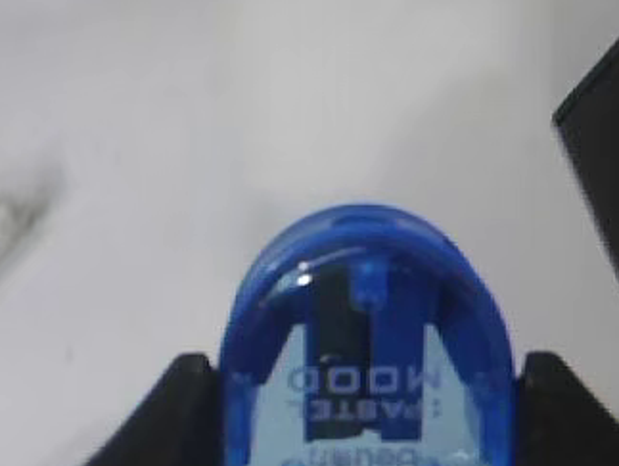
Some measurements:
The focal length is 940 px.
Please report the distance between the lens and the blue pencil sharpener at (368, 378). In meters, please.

0.110 meters

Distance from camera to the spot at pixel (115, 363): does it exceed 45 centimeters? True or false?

false

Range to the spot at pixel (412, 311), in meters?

0.109 meters

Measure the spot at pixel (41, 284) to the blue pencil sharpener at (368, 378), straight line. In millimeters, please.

159 millimeters

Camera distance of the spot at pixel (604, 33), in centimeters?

26.3 centimeters

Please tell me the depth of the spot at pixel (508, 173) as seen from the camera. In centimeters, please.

25.6 centimeters

